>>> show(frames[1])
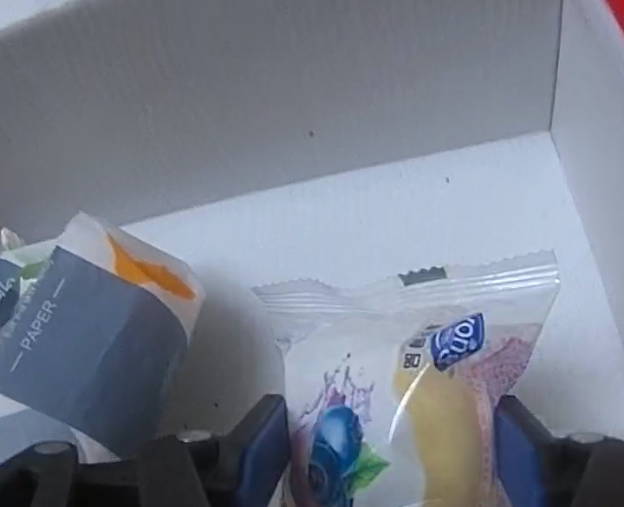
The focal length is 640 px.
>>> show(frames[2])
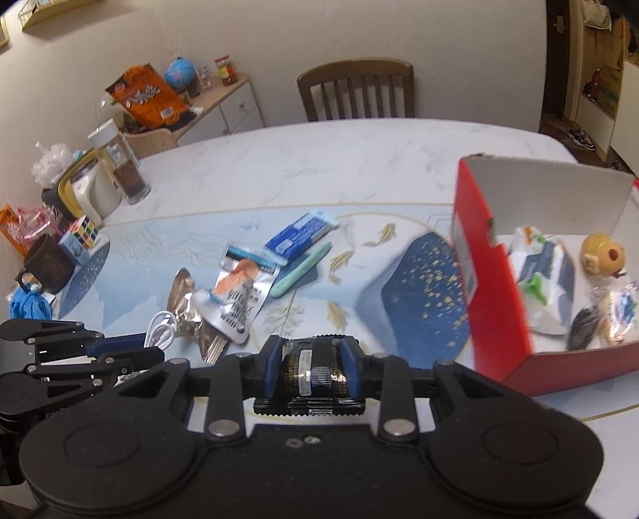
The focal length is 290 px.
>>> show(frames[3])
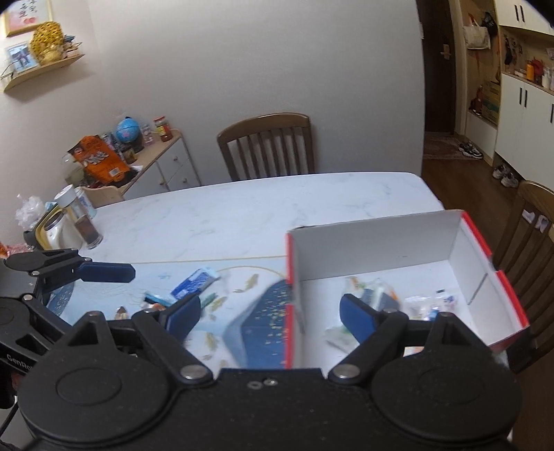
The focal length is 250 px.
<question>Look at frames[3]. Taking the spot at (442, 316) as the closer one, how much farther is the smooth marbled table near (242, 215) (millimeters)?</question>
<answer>The gap is 521 mm.</answer>
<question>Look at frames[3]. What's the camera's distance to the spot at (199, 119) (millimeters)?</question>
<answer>It's roughly 1207 mm from the lens.</answer>
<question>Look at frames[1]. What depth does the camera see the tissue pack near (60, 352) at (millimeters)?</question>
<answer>Estimated at 158 mm.</answer>
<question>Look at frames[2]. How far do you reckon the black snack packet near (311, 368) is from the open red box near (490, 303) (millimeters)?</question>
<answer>~162 mm</answer>
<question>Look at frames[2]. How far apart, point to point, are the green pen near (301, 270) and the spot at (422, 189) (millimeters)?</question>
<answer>Around 215 mm.</answer>
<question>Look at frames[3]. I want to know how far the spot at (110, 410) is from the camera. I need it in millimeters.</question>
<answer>Estimated at 35 mm.</answer>
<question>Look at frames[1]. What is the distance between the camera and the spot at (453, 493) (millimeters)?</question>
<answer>Roughly 122 mm.</answer>
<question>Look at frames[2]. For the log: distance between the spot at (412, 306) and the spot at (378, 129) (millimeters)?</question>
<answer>410 mm</answer>
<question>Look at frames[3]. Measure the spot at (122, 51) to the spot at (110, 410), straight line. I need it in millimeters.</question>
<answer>Looks like 1548 mm.</answer>
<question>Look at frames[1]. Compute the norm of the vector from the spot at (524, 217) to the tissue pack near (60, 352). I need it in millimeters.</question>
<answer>About 166 mm.</answer>
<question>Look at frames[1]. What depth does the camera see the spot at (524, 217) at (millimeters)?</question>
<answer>Approximately 230 mm.</answer>
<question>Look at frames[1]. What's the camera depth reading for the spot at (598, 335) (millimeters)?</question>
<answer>It's 203 mm away.</answer>
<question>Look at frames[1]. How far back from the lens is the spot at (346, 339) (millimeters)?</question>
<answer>Roughly 143 mm.</answer>
